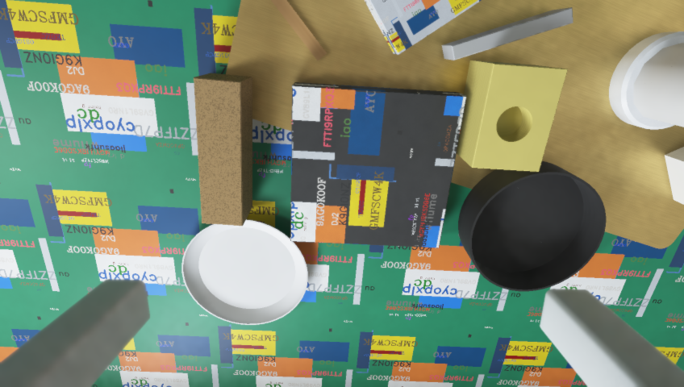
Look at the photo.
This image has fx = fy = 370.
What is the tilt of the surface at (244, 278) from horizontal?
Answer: About 0 degrees
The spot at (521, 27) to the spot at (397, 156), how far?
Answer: About 0.152 m
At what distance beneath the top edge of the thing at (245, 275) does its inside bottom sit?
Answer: About 0.011 m
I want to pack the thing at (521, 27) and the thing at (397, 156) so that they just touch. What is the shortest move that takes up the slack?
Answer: About 0.030 m
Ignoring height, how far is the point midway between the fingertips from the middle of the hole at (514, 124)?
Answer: About 0.154 m
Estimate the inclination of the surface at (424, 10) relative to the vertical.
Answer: About 90 degrees
